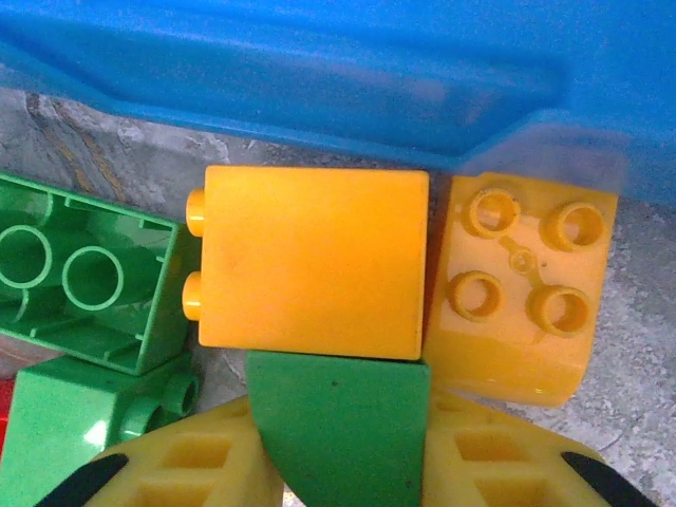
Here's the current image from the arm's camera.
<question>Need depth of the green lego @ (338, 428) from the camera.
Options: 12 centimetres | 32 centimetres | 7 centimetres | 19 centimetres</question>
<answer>7 centimetres</answer>
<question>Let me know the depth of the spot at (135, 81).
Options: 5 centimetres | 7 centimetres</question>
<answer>7 centimetres</answer>
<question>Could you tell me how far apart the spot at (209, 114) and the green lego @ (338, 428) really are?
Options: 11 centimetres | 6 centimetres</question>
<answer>6 centimetres</answer>
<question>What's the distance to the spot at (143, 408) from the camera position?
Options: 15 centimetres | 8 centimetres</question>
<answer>8 centimetres</answer>
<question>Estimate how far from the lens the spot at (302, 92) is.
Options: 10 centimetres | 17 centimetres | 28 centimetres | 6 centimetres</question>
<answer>6 centimetres</answer>
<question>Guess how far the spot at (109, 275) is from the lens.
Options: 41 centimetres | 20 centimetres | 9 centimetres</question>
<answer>9 centimetres</answer>
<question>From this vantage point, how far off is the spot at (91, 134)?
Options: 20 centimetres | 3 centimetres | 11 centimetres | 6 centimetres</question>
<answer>11 centimetres</answer>
